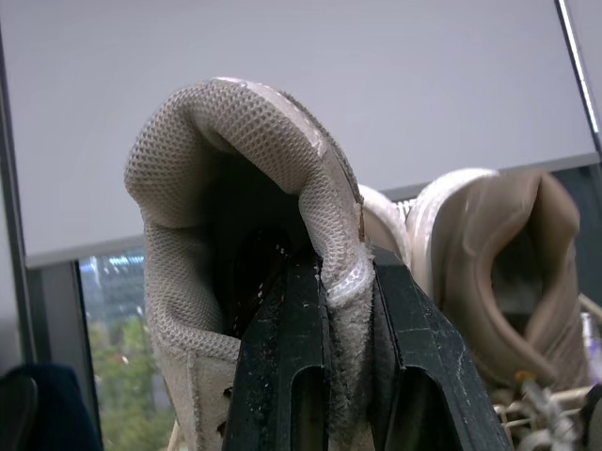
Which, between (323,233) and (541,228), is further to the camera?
(541,228)

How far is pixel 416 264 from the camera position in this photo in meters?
0.21

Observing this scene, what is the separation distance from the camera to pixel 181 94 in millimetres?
72

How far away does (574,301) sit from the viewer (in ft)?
0.57

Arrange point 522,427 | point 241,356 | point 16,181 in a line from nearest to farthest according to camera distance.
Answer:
point 241,356 → point 522,427 → point 16,181

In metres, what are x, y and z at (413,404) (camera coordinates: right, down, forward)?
(0.018, 0.029, 0.061)

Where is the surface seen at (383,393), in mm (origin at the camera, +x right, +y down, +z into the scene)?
(14, 30, 65)

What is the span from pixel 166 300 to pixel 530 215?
0.16 meters

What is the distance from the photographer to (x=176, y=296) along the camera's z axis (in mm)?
86

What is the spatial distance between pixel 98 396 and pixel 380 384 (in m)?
1.07

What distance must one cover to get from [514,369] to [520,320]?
31 millimetres

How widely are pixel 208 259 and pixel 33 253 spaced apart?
952 mm

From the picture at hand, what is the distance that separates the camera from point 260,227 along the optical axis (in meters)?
0.10

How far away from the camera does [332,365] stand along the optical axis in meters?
0.07

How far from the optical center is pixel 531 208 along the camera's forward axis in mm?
165

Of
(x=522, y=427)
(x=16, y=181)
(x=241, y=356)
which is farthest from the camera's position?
(x=16, y=181)

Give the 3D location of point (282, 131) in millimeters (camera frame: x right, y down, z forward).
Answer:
(-4, -17, 67)

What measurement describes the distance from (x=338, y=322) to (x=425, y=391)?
19mm

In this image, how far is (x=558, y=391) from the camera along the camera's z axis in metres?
0.16

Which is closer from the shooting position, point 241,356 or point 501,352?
point 241,356

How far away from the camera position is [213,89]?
0.224 feet

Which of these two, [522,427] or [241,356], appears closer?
[241,356]

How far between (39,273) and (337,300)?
974 mm
